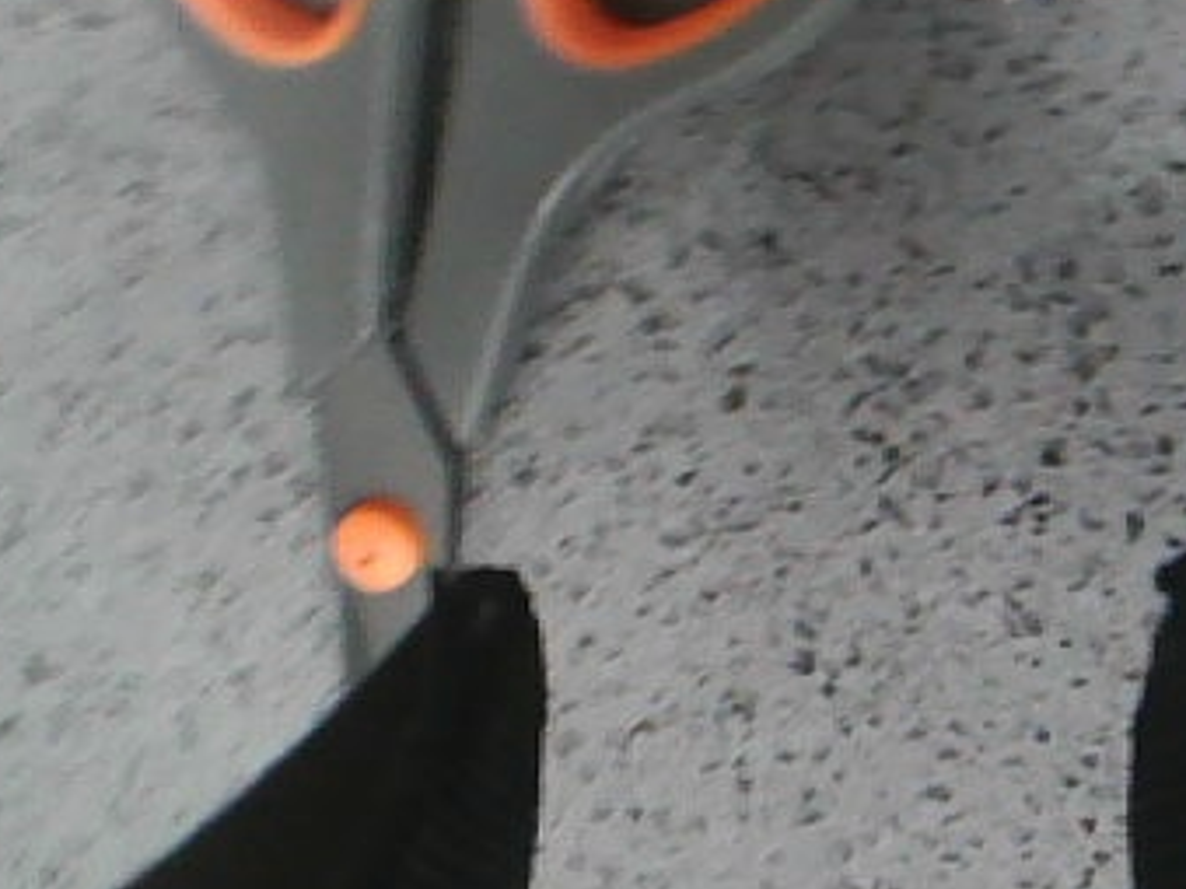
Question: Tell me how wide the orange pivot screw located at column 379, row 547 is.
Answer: 11 mm.

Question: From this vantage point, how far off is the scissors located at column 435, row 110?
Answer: 175 mm.

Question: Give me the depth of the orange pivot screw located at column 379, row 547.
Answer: 193 mm.

